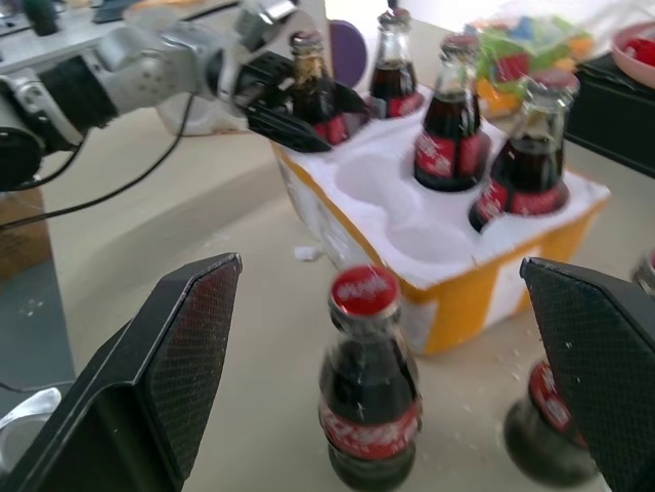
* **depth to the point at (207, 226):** 45.3 centimeters
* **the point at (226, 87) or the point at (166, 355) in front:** the point at (166, 355)
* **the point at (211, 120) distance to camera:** 56.5 centimeters
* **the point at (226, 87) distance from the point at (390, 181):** 16.4 centimeters
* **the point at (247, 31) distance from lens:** 34.4 centimeters
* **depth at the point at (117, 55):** 33.1 centimeters
